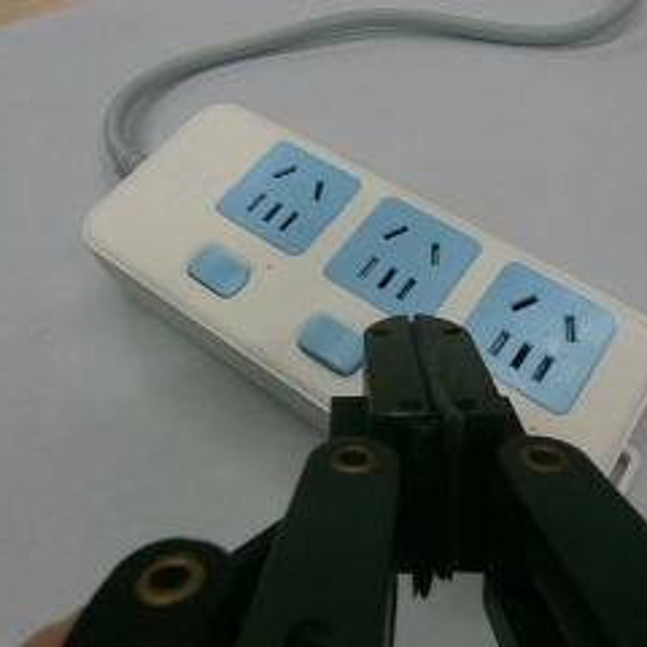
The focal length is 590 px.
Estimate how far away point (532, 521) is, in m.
0.062
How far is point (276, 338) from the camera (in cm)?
15.8
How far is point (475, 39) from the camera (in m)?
0.252
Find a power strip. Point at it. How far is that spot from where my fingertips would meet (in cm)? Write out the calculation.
Where the fingertips would meet: at (414, 362), depth ≈ 11.4 cm
Power strip: at (238, 173), depth ≈ 18.5 cm
Ahead = object depth − fingertip depth = 18.5 − 11.4 = 7.1 cm
Right of the fingertips ≈ -4.9 cm
Down from the fingertips ≈ -5.5 cm
Straight-line distance = √(ahead² + right² + down²) = √(7.1² + (-4.9)² + (-5.5)²) = 10.2 cm
